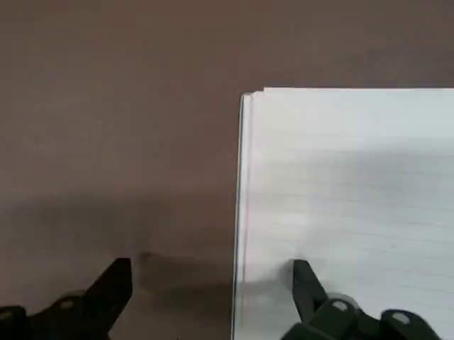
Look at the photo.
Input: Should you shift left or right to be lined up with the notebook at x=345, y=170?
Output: Right, I think.
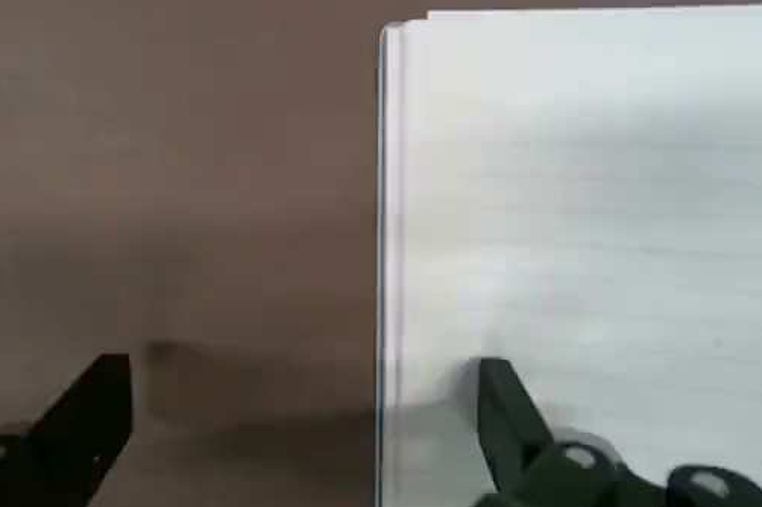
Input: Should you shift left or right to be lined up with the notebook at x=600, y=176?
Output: Right, I think.
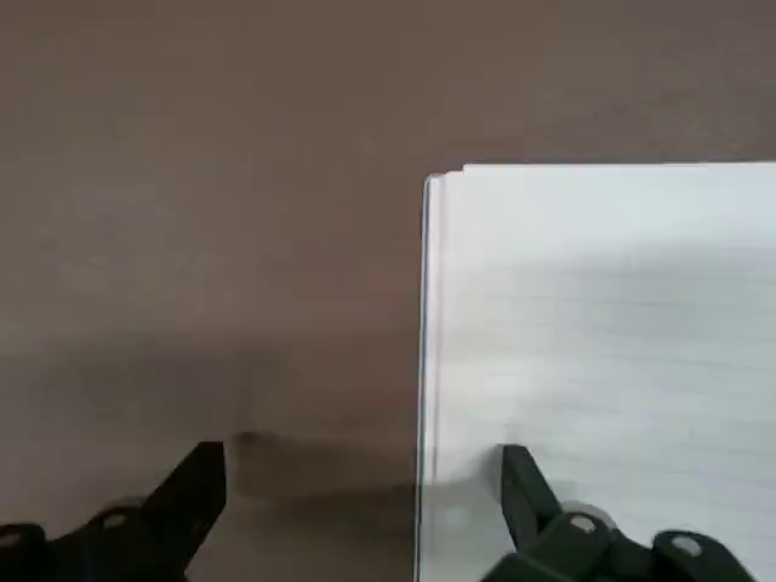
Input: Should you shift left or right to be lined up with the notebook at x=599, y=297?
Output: Right, I think.
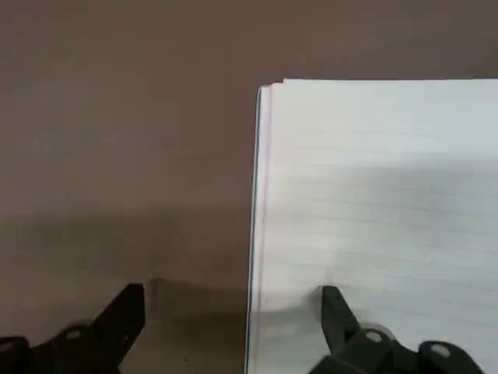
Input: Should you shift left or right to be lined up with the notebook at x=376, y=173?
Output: Right, I think.
